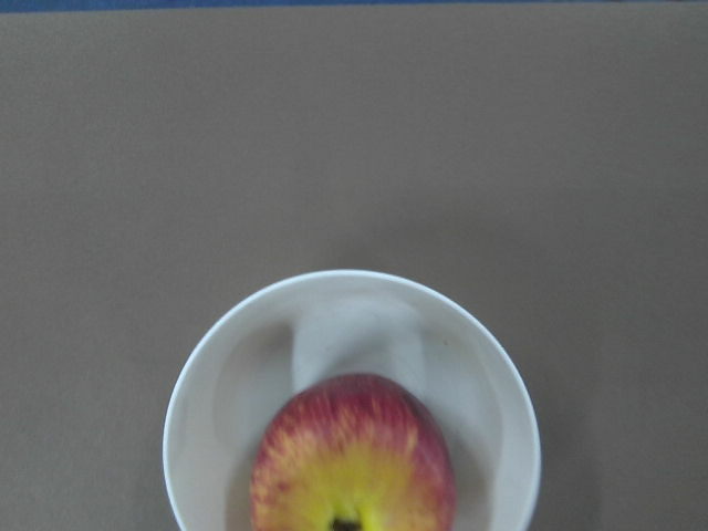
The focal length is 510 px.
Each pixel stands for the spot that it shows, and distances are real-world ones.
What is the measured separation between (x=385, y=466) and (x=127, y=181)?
0.156 metres

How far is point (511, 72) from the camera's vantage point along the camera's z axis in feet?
0.684

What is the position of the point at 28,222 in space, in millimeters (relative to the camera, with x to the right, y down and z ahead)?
(-140, -20, 220)

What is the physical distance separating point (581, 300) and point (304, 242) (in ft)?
0.374

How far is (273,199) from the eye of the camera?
21.4cm

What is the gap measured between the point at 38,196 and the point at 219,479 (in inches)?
5.58

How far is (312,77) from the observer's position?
21.3cm

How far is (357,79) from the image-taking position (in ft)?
0.696

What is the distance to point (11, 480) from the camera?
0.220 m

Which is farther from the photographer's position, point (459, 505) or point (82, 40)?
point (82, 40)

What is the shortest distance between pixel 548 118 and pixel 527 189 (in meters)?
0.030

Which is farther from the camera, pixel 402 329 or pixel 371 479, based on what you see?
pixel 402 329

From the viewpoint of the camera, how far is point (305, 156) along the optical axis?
21.3 cm

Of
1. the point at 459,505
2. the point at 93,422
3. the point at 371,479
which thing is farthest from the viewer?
the point at 93,422

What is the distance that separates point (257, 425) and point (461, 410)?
0.262 feet

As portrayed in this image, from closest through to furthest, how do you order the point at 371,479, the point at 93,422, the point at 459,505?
the point at 371,479 < the point at 459,505 < the point at 93,422

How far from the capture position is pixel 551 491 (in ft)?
0.672

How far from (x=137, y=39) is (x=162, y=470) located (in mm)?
182

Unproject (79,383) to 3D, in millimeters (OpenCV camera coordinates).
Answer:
(-117, 49, 218)

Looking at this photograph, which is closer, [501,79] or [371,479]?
[371,479]

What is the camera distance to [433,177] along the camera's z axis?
0.210m

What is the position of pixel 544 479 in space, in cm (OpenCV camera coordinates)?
(7.6, 8.4, 20.5)

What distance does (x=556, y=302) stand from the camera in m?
0.206
